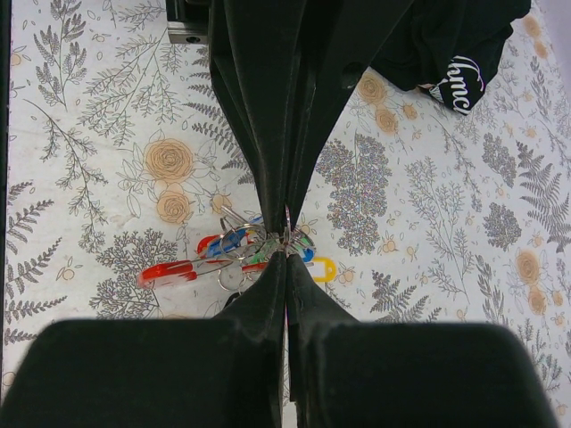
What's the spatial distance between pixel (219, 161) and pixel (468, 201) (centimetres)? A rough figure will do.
Roughly 29 cm.

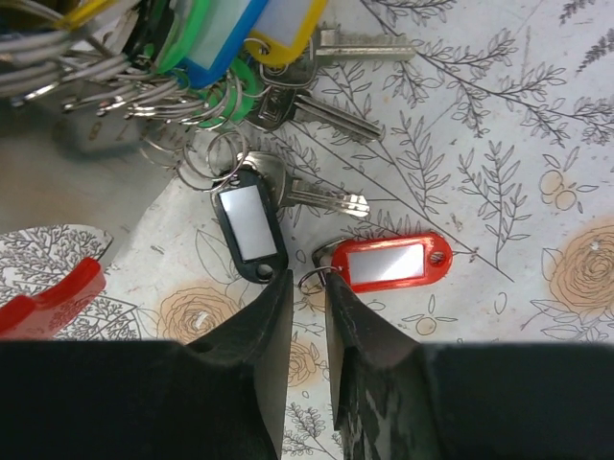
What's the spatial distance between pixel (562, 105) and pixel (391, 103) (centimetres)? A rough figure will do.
Roughly 6 cm.

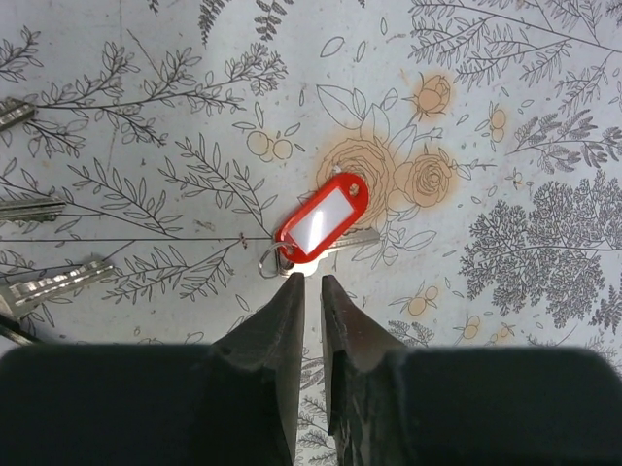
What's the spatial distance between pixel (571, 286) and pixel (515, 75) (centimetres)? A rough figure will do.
Roughly 15 cm.

